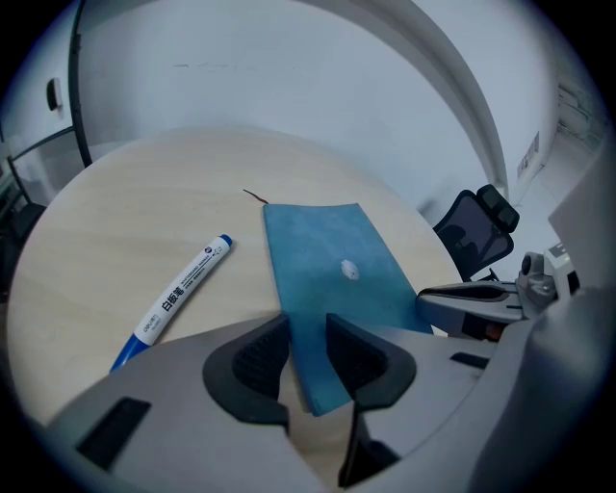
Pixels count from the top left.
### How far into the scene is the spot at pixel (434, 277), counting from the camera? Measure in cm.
I'd estimate 22.7cm.

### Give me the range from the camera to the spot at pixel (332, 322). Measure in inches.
Roughly 4.0in from the viewpoint.

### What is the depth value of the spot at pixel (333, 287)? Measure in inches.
I'd estimate 5.5in.

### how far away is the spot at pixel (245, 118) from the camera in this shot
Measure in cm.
That's 47.6cm.

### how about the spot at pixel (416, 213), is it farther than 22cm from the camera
yep

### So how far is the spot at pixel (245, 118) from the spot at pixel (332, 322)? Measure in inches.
The distance is about 29.9in.

